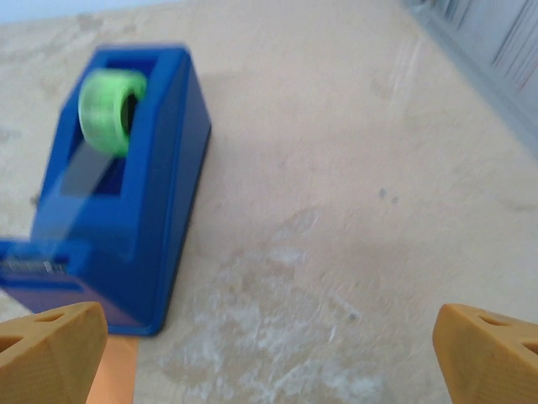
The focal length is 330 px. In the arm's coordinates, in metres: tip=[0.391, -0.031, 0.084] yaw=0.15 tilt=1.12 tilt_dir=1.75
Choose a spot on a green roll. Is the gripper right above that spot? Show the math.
Green roll: pixel (111, 92)
Where the gripper would land: (277, 369)
Error right in the image ~ -0.074 m
Error up in the image ~ 0.102 m
Image right, in the arm's axes = (cos(yaw), sin(yaw)) = (cos(0.15), sin(0.15)) = (0.989, 0.149)
Image up, in the arm's axes = (-sin(yaw), cos(yaw)) = (-0.149, 0.989)
Move = error right * image right + error up * image up = -0.074 * (0.989, 0.149) + 0.102 * (-0.149, 0.989) = (-0.088, 0.090) m
Target = tip + move = (0.391, -0.031) + (-0.088, 0.090) = (0.303, 0.059) m
Length of the move = sqrt((-0.088)**2 + 0.090**2) = 0.126 m
Lined up (within 0.02 m)? 0.126 >= 0.02, so no
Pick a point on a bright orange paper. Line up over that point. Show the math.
Bright orange paper: pixel (113, 387)
Where the gripper would land: (277, 369)
Error right in the image ~ -0.076 m
Error up in the image ~ -0.008 m
Image right, in the arm's axes = (cos(yaw), sin(yaw)) = (cos(0.15), sin(0.15)) = (0.989, 0.149)
Image up, in the arm's axes = (-sin(yaw), cos(yaw)) = (-0.149, 0.989)
Move = error right * image right + error up * image up = -0.076 * (0.989, 0.149) + (-0.008) * (-0.149, 0.989) = (-0.074, -0.019) m
Target = tip + move = (0.391, -0.031) + (-0.074, -0.019) = (0.317, -0.050) m
Length of the move = sqrt((-0.074)**2 + (-0.019)**2) = 0.076 m
Lined up before the move (within 0.02 m)? 0.076 >= 0.02, so no
